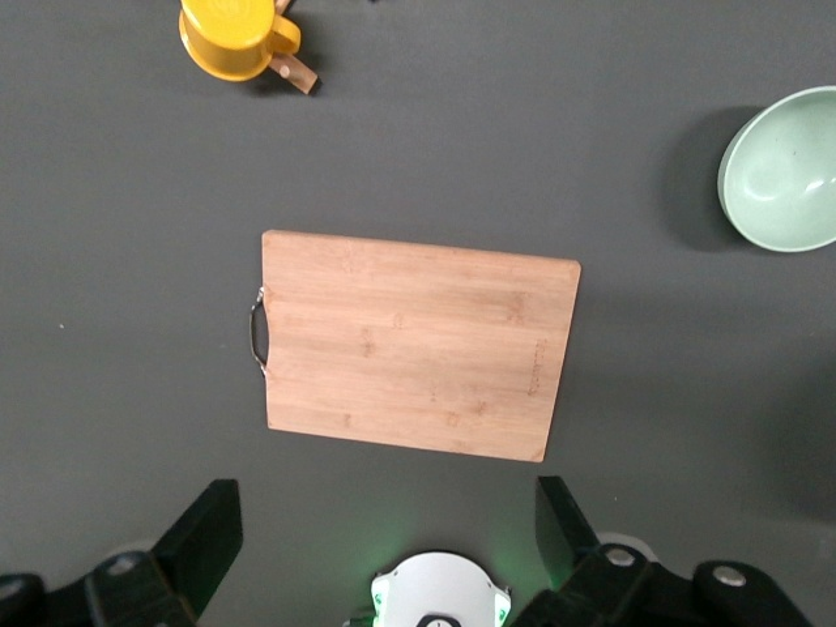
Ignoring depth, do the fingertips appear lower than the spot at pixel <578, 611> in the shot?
no
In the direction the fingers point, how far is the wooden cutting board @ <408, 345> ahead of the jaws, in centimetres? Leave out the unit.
39.0
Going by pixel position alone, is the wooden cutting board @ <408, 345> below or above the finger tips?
above
